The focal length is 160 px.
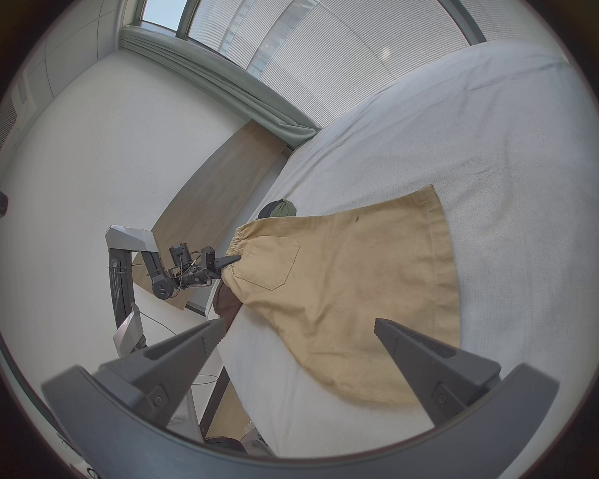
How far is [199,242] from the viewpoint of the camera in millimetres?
873

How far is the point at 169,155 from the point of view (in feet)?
2.724

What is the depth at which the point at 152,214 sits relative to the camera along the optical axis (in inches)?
29.73

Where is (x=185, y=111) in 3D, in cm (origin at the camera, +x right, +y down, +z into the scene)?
(-88.8, -100.9, 88.8)

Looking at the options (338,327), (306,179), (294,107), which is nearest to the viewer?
(338,327)

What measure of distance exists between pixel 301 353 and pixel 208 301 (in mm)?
802

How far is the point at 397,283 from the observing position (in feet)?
0.550

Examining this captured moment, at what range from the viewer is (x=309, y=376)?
0.182 meters

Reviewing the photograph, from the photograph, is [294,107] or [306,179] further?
[294,107]

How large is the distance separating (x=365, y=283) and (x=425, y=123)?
1.230 ft

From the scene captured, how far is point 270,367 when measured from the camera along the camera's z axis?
23.9 centimetres

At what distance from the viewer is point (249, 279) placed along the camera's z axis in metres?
0.343

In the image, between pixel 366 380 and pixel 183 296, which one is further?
pixel 183 296

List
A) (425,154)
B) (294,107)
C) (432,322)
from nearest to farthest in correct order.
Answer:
(432,322) < (425,154) < (294,107)

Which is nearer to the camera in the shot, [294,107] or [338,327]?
[338,327]

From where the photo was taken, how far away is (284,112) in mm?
1027

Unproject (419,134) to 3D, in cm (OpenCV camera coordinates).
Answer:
(25.6, -22.4, 25.5)

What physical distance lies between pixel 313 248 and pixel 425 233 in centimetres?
19.6

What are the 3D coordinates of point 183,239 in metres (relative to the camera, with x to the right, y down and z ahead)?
(-0.664, -0.002, 0.815)

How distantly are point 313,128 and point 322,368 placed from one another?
139.0cm

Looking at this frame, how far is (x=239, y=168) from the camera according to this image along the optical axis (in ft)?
3.498

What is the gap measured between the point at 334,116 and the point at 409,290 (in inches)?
55.27

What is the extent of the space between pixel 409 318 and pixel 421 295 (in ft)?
0.090
